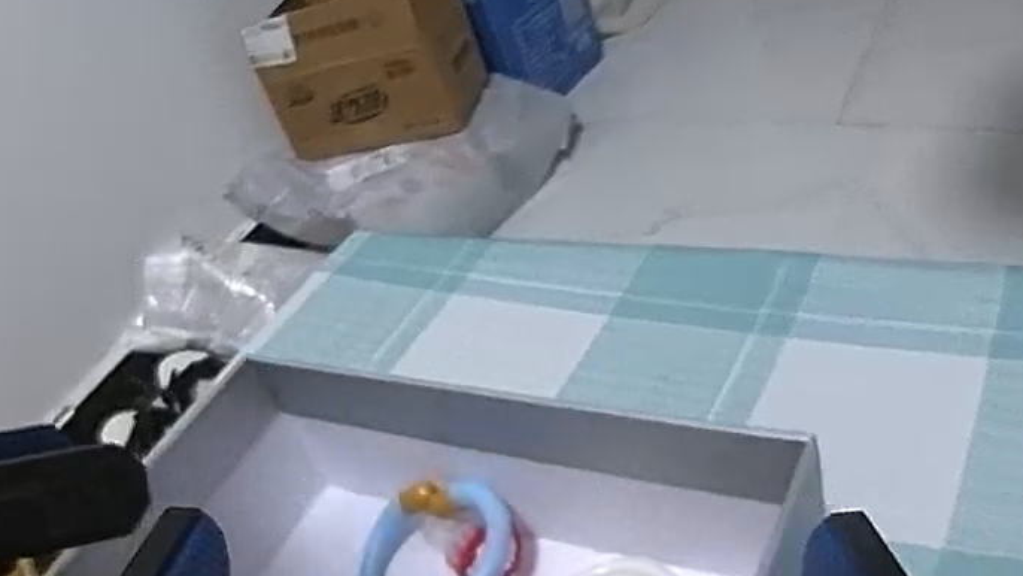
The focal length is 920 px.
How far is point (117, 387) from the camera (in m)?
1.100
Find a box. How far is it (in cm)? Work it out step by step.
Pixel: (367, 57)
Edge pixels: (265, 92), (468, 22)
Size in pixels = sqrt((468 - 265)**2 + (92 - 22)**2) = 215 px
Actual size ~ 29.3 cm
Depth = focal length * actual size / size in pixels = 920 * 29.3 / 215 = 125.4 cm
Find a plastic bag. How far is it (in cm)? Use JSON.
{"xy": [460, 185], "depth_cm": 115.8}
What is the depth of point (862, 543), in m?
0.101
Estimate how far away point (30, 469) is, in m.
0.149
